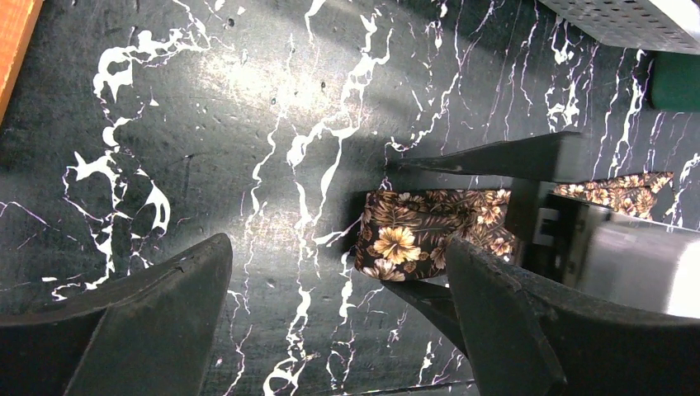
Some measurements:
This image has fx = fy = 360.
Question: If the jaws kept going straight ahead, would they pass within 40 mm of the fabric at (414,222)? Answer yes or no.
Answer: No

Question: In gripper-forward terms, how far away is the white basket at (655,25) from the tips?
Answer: Estimated 177 mm.

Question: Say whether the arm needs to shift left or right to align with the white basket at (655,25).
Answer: I'm going with right.

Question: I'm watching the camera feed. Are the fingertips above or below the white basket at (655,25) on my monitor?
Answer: The fingertips appear below the white basket at (655,25) in the picture.

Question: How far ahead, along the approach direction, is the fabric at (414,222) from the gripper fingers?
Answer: 51 mm from the fingertips.

